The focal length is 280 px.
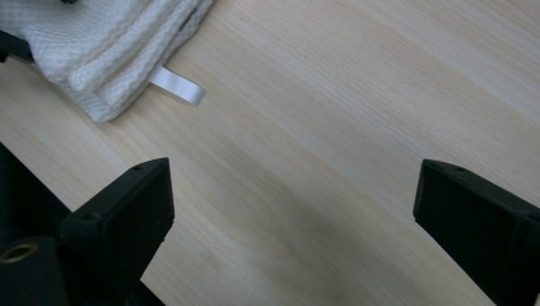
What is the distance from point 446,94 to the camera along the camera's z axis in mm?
141

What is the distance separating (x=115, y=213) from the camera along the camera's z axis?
0.063 metres

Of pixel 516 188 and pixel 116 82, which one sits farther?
pixel 116 82

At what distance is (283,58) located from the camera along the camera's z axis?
15.2 cm

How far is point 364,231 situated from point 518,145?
8.6cm

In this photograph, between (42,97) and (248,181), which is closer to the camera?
(248,181)

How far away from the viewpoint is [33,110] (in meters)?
0.166

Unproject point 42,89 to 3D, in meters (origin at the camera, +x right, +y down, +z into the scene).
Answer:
(-0.138, -0.038, 0.167)

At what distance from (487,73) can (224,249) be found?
6.35 inches

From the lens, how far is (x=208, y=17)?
15.9 cm

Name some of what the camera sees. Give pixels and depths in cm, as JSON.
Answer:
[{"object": "cloth", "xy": [107, 43], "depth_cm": 14.6}]

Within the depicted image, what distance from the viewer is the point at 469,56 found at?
0.142 meters

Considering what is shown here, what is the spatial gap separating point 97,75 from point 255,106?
0.278 ft

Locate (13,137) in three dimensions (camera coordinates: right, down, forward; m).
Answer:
(-0.154, -0.009, 0.165)

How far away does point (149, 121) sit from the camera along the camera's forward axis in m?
0.156

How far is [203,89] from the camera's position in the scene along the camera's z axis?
154 millimetres

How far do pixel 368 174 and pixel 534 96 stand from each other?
0.296 feet
